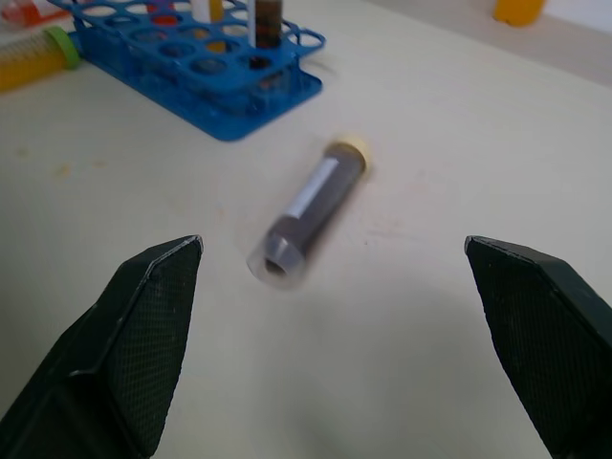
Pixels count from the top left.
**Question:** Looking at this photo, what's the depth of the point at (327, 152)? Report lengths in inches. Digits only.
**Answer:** 10.4

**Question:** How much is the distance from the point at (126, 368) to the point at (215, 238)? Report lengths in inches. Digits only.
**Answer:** 6.4

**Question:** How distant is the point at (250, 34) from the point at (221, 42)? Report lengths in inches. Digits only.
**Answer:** 1.1

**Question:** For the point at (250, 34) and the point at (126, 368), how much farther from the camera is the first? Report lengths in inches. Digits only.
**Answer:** 9.7

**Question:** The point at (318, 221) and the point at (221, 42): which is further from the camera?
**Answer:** point at (221, 42)

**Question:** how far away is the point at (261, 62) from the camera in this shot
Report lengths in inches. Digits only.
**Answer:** 12.1

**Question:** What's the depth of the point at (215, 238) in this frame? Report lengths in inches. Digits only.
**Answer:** 8.7

